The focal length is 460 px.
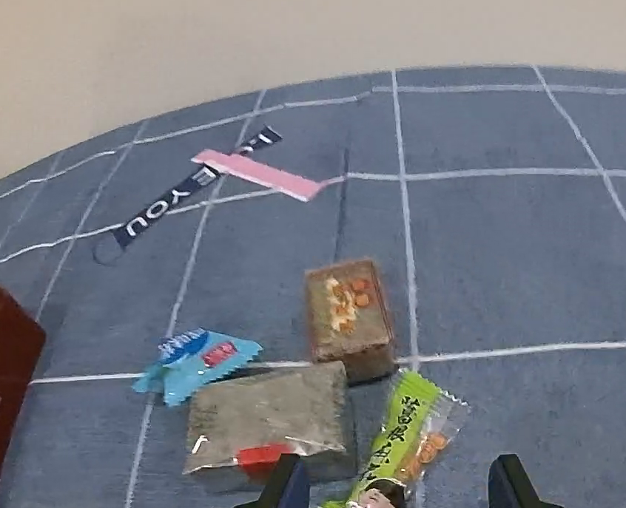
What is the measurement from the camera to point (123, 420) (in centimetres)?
19.7

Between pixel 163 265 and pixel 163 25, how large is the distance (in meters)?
0.259

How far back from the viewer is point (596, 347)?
0.533 ft

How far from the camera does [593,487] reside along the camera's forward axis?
0.123 meters

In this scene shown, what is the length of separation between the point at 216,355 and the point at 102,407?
0.267 ft

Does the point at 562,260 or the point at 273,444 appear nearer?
the point at 273,444

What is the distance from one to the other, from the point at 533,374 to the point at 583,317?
0.130ft

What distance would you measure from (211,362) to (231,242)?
3.90 inches

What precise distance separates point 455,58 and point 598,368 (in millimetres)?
311

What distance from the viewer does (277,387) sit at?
15.7 centimetres

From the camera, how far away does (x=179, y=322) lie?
23.0 centimetres

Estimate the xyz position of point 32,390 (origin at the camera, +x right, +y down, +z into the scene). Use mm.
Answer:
(-173, 69, 229)

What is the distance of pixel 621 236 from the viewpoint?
0.201m

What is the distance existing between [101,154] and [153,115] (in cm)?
6.7

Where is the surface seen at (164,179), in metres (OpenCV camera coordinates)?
(-0.116, -0.061, 0.341)

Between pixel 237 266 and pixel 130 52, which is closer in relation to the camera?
pixel 237 266

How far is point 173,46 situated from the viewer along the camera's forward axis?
0.397 meters

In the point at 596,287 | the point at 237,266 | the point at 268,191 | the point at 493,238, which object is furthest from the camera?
the point at 268,191

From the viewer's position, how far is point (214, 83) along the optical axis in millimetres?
418

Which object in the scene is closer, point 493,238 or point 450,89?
point 493,238

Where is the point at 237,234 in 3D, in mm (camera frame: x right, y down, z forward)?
(-45, -13, 266)

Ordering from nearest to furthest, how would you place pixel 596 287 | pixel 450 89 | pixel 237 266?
pixel 596 287, pixel 237 266, pixel 450 89

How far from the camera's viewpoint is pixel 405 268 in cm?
21.7
